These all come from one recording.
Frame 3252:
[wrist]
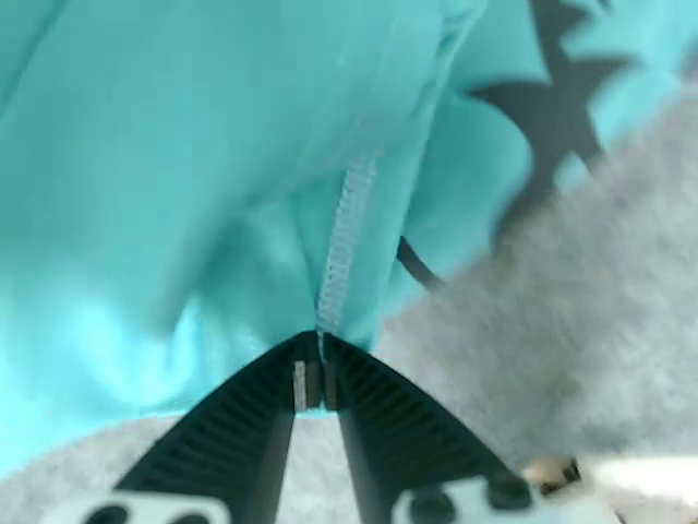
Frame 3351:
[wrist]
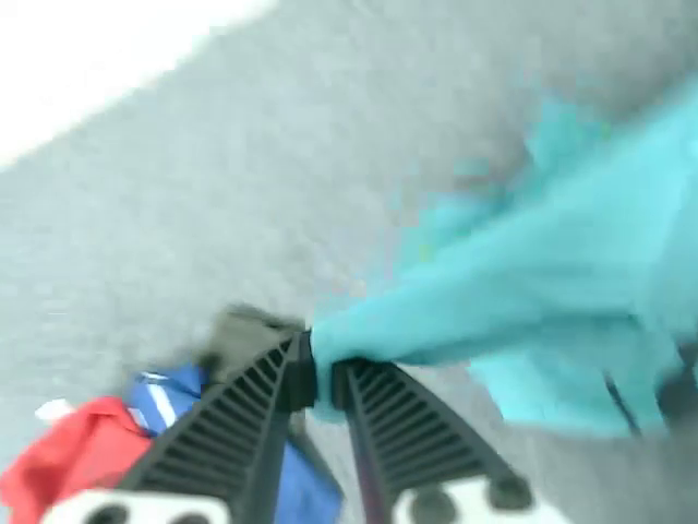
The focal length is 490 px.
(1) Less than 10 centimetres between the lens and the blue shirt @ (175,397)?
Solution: No.
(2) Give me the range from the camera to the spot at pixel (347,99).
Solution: 36.4 centimetres.
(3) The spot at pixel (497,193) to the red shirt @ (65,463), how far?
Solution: 33.8 centimetres.
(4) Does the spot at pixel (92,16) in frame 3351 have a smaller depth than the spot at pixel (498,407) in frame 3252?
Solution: No.
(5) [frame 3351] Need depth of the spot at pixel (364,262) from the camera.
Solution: 34.0 centimetres.
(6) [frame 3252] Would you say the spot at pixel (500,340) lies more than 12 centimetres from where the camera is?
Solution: Yes.
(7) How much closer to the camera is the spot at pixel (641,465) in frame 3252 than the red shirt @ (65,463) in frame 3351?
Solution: 12.2 centimetres.
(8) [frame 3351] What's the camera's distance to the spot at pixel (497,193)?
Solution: 31.8 centimetres.
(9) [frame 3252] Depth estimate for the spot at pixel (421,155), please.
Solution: 12.7 centimetres.
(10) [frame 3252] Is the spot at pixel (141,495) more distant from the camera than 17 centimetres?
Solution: No.
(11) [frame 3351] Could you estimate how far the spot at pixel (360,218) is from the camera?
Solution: 34.6 centimetres.
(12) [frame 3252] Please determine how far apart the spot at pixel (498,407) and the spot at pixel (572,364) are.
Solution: 3.2 centimetres.
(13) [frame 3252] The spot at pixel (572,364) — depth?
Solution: 18.7 centimetres.
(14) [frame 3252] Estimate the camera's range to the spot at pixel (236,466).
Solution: 8.6 centimetres.
